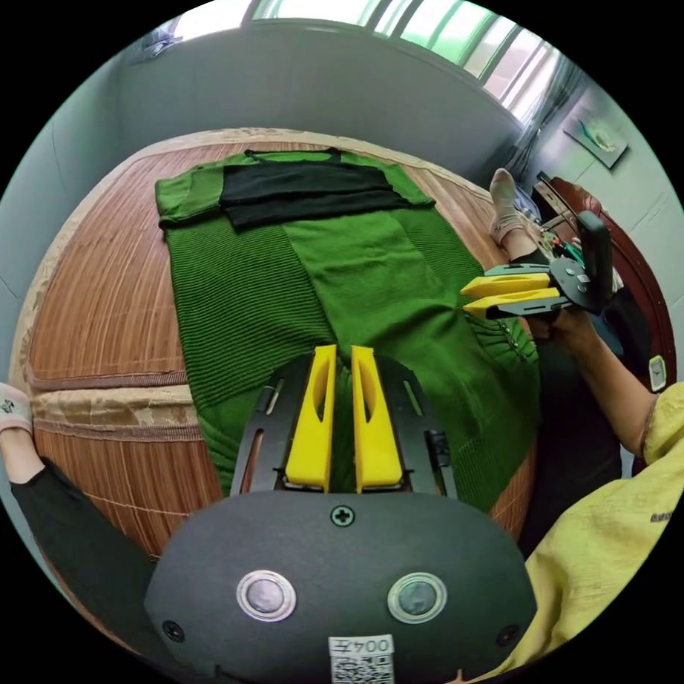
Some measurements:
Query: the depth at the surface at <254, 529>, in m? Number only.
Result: 0.037
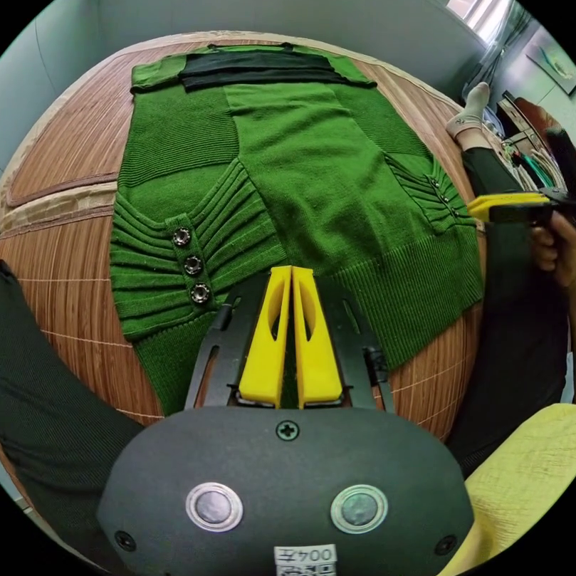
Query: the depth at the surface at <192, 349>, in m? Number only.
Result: 0.158
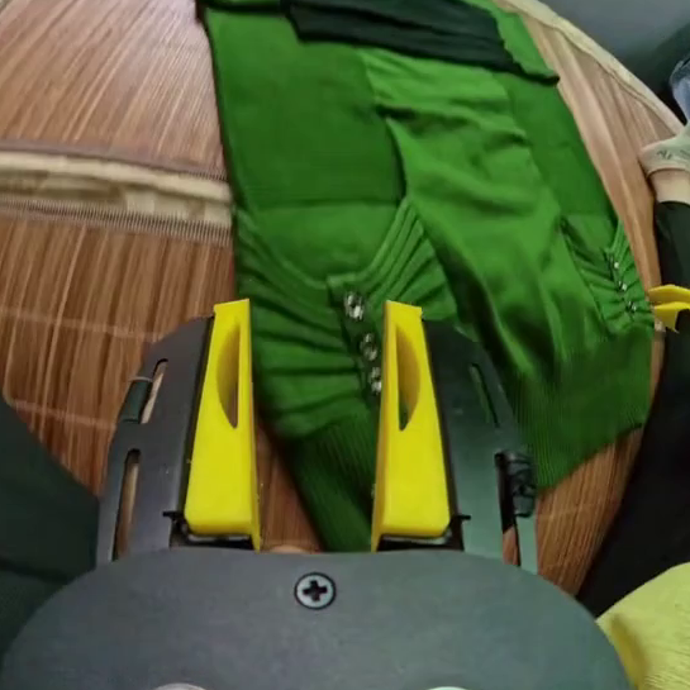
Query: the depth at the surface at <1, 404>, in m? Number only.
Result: 0.178
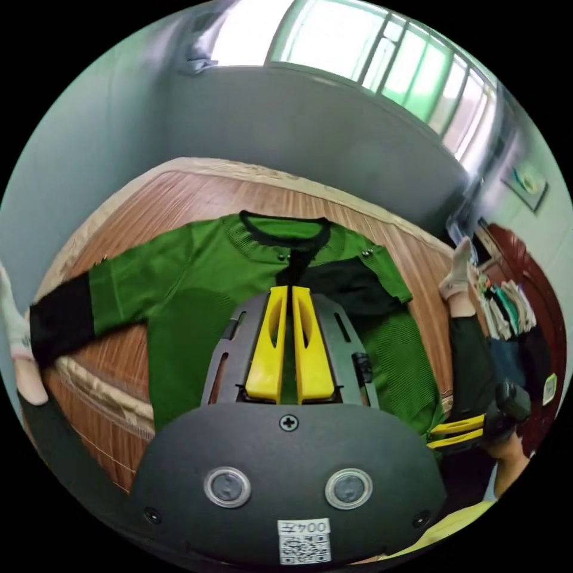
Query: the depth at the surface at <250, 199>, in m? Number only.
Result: 0.460
